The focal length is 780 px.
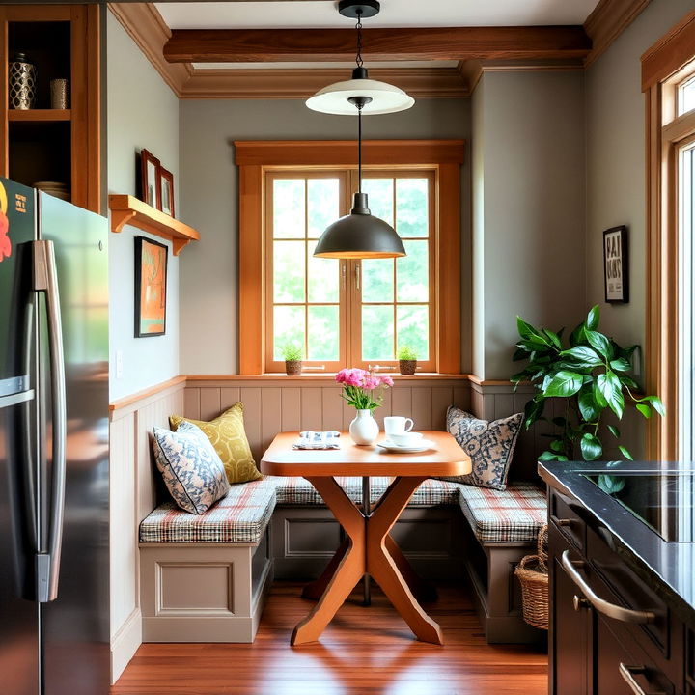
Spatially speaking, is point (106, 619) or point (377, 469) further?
point (377, 469)

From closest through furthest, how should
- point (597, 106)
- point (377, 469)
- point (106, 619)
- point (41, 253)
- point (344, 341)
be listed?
point (41, 253) < point (106, 619) < point (377, 469) < point (597, 106) < point (344, 341)

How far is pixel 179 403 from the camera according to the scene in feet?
14.6

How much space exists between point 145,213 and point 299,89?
169cm

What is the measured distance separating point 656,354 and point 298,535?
6.96 ft

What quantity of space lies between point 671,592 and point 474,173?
141 inches

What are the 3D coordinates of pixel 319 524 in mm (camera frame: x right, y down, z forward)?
(-150, 965, 4227)

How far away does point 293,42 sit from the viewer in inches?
150

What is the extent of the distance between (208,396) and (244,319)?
502mm

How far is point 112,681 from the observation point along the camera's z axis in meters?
3.04

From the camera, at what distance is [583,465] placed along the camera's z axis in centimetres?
219

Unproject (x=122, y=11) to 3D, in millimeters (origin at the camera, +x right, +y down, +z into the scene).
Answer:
(-938, -1400, 3229)

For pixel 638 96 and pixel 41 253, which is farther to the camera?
pixel 638 96

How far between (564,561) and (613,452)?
6.75 feet

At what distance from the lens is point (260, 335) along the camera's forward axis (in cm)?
461

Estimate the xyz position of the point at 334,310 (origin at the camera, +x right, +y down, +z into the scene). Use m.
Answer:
(-0.08, -0.22, 4.68)

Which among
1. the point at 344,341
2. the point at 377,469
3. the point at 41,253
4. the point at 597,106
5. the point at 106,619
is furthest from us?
the point at 344,341

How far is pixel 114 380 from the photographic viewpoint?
10.5 ft

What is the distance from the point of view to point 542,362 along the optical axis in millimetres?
3762

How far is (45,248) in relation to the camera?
6.48 feet

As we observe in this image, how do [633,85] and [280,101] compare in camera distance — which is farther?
[280,101]

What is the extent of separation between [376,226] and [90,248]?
153 cm

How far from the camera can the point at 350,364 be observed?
4.67m
